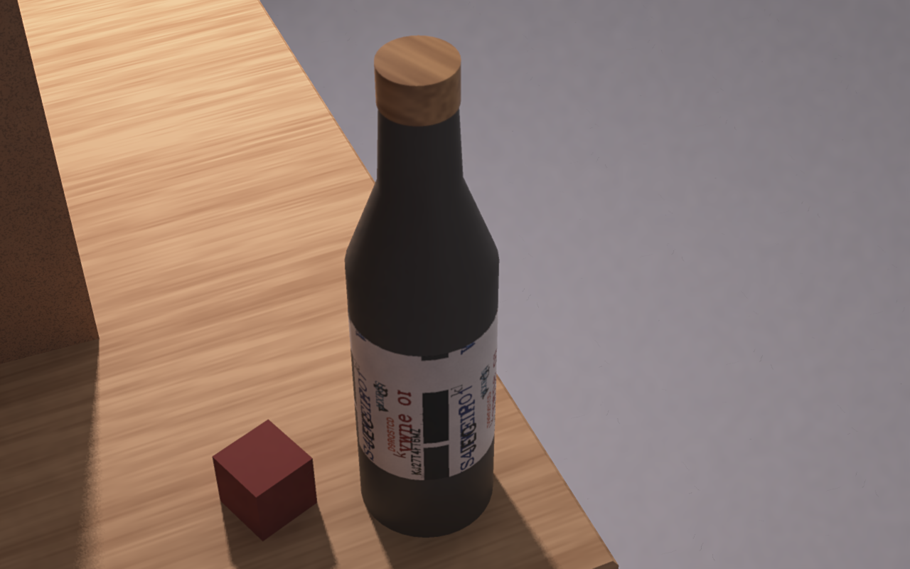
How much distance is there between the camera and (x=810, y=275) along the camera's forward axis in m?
1.682

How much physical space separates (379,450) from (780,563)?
878 mm

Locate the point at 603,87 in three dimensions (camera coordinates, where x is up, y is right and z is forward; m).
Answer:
(0.264, 0.198, 1.948)

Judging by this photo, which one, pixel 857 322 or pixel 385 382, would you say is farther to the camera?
pixel 857 322

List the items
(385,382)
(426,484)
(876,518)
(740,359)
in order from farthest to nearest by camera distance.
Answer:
(740,359) > (876,518) > (426,484) > (385,382)

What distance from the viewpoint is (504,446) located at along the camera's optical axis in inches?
26.60

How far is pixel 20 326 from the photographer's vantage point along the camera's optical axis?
70.3cm

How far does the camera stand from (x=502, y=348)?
5.240 ft

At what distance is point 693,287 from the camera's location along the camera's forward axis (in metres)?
1.667

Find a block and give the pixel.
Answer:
(265, 479)

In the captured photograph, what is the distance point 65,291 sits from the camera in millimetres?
699

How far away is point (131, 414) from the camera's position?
690mm

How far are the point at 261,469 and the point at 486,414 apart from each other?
4.03 inches

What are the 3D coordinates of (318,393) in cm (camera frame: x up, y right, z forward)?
(-5.2, -6.5, 69.9)

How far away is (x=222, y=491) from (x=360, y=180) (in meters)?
0.233

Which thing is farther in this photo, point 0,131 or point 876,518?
point 876,518

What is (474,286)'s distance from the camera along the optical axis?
547 millimetres

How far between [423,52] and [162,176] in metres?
0.351
